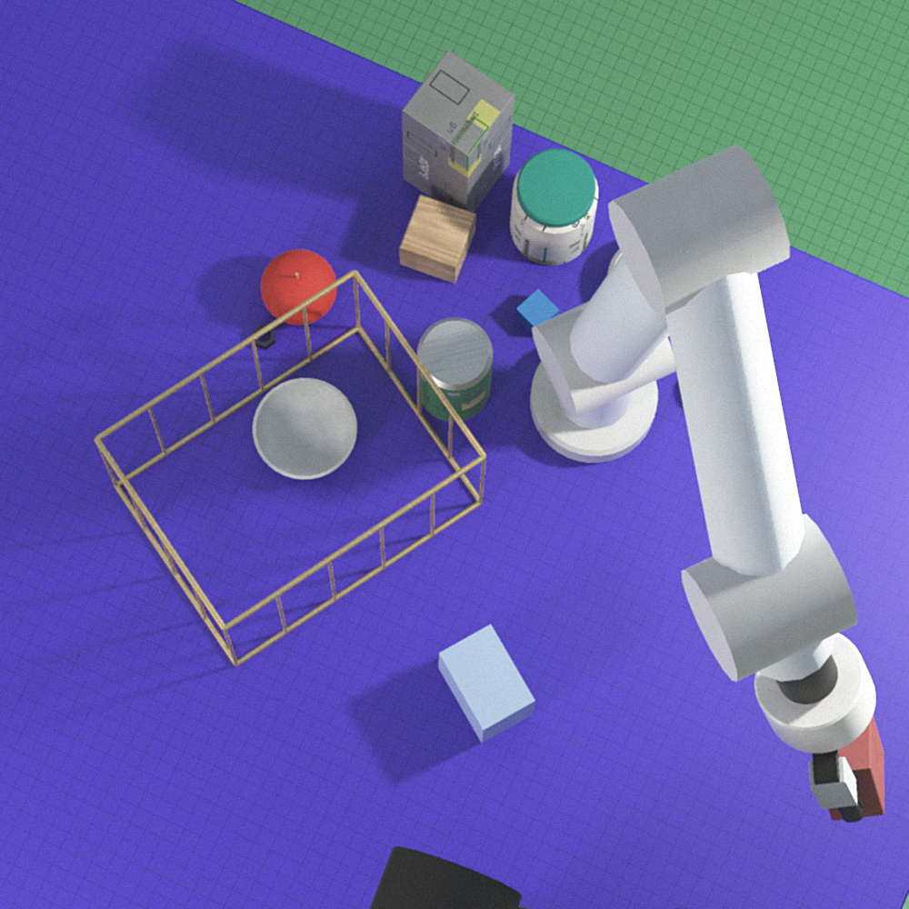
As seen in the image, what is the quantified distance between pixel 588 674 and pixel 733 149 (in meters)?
0.81

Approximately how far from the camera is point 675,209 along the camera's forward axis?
7.015 feet

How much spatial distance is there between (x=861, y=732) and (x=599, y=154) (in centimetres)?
146.1

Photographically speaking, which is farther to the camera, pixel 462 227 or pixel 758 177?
pixel 462 227

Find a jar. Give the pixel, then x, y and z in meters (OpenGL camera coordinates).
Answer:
[554,206], at (0.088, 0.218, -2.834)

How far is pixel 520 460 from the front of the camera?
2.91 m

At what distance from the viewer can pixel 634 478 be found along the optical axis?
2904 millimetres

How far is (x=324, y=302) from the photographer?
9.485 ft

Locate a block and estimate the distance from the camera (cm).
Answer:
[486, 684], 278.1 cm

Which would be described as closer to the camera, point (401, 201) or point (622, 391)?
point (622, 391)

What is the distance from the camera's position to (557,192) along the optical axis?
111.71 inches

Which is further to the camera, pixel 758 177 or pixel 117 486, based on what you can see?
pixel 117 486

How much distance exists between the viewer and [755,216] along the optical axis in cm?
214.1

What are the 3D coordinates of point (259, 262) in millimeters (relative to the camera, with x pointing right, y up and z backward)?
(-179, 176, -2948)

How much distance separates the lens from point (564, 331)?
2705 millimetres

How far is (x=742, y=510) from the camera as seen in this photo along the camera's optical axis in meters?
2.20

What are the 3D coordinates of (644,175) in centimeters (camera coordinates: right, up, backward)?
(22.1, 32.3, -372.6)

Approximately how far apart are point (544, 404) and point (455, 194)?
206 millimetres

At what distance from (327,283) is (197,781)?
18.08 inches
